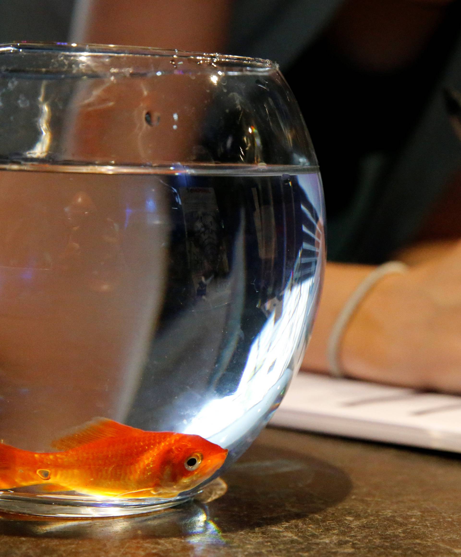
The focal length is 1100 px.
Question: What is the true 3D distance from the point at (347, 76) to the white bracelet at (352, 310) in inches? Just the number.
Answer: 8.4

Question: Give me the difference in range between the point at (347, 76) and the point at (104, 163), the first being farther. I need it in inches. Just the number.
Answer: 14.8

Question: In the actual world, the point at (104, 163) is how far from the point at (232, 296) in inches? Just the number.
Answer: 2.0

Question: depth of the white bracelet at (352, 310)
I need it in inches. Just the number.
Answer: 20.7

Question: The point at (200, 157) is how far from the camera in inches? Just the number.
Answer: 12.2

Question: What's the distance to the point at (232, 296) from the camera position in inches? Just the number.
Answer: 12.2

